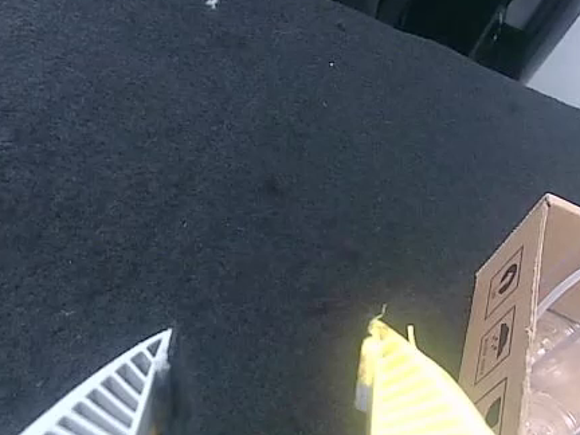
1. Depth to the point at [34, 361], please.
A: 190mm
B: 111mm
A
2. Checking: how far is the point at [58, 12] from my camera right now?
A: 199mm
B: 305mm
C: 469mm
B
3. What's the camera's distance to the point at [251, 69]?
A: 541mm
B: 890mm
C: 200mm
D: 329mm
D
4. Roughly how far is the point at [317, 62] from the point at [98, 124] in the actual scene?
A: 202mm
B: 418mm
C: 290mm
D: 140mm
D
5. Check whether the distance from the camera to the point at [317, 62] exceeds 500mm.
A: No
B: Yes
A
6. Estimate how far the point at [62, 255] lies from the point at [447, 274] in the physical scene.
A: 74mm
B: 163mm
B
